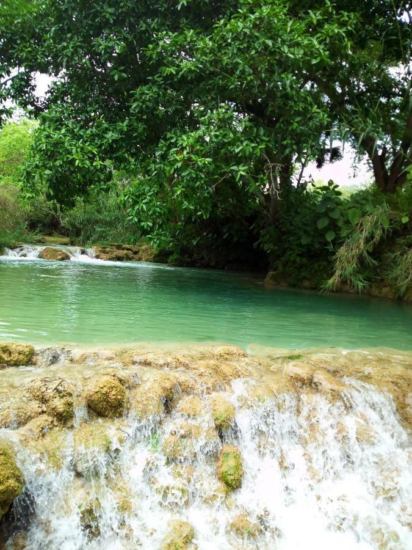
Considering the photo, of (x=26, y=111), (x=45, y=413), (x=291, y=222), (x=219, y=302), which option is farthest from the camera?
(x=291, y=222)

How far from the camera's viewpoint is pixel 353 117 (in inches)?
332

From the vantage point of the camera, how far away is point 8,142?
103ft

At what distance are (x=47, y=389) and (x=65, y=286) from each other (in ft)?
21.6

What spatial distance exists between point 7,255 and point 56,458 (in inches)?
711

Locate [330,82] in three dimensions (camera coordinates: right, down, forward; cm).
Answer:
(348, -537, 1223)

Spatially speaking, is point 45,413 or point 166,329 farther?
point 166,329

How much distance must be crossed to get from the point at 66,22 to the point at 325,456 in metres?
9.10

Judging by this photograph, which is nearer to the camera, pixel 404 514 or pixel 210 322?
pixel 404 514

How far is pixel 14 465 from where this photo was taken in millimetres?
2781

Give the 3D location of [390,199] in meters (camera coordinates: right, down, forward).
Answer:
(4.63, -1.89, 10.98)

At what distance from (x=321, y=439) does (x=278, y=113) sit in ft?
22.4

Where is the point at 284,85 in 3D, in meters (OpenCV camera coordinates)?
(1.47, -3.55, 8.20)

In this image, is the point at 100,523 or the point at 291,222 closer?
the point at 100,523

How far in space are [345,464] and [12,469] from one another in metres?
2.58

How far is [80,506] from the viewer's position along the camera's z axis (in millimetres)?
2977

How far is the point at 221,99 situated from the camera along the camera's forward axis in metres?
9.11

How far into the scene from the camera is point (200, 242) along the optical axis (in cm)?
1950

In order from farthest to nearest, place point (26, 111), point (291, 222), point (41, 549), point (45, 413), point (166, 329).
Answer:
point (291, 222)
point (26, 111)
point (166, 329)
point (45, 413)
point (41, 549)

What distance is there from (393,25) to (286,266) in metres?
6.65

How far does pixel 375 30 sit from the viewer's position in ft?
37.1

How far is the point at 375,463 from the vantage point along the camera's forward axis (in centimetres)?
368

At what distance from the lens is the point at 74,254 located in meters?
21.4
